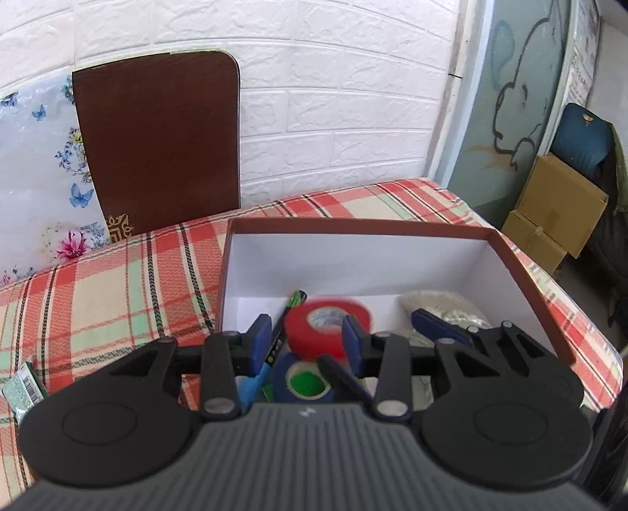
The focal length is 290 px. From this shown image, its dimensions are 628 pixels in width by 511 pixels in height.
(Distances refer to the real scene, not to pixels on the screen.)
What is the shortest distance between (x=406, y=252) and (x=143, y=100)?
34.1 centimetres

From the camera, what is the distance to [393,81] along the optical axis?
457 mm

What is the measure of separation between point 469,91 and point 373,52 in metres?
0.284

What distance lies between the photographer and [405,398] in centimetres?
6.2

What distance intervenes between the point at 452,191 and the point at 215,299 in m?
0.736

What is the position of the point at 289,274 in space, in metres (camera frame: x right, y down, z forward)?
(-0.016, 0.021, 0.286)

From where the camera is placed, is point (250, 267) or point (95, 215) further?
point (95, 215)

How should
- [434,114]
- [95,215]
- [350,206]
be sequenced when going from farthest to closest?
[434,114], [350,206], [95,215]

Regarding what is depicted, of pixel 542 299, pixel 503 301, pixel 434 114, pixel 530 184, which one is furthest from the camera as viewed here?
pixel 530 184

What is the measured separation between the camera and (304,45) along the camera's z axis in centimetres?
34.4

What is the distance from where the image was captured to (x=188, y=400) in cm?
21.3

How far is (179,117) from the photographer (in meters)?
0.308

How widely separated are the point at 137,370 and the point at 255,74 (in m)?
0.385

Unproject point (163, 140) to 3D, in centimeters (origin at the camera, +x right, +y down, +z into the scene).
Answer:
(-17.8, -14.0, 31.4)

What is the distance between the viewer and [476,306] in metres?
0.300

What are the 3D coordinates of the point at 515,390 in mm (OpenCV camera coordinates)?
(55, 36, 56)

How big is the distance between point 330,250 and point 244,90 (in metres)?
0.255

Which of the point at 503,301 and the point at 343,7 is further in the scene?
the point at 343,7

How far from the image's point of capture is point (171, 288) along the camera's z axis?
0.979 ft

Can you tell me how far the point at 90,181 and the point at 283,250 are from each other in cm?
26.4

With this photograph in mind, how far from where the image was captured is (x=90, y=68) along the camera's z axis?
209mm

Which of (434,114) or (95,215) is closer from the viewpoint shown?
(95,215)

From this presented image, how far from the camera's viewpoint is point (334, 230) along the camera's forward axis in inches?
10.05
